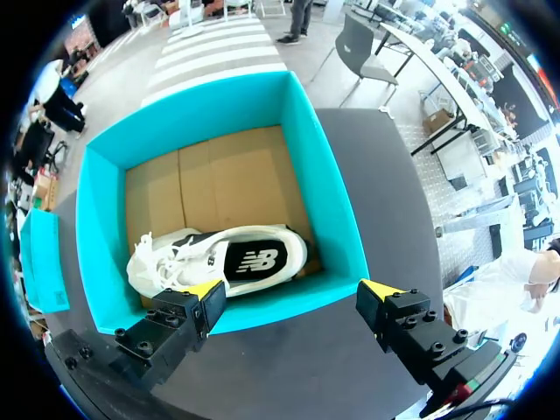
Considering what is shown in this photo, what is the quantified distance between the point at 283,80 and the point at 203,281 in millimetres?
288

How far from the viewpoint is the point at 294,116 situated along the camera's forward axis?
0.825ft

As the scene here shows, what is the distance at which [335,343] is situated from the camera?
282 mm

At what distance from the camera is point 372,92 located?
1.474 m

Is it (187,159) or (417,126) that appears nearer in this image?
(187,159)

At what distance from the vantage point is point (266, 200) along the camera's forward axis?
308 millimetres

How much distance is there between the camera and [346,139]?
0.364 m

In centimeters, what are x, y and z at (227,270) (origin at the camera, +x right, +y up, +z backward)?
(-9.1, -7.8, -24.1)

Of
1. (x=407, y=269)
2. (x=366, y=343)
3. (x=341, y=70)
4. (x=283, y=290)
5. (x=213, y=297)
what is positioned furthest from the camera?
(x=341, y=70)

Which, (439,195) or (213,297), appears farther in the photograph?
(439,195)

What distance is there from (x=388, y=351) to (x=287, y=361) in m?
0.295

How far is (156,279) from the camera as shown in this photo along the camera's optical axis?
7.00 inches

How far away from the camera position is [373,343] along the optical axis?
0.290 metres

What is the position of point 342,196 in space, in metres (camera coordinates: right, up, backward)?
(0.052, 0.020, -0.185)

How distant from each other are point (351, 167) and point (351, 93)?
1570mm

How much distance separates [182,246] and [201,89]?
214 millimetres

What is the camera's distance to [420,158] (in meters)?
1.386
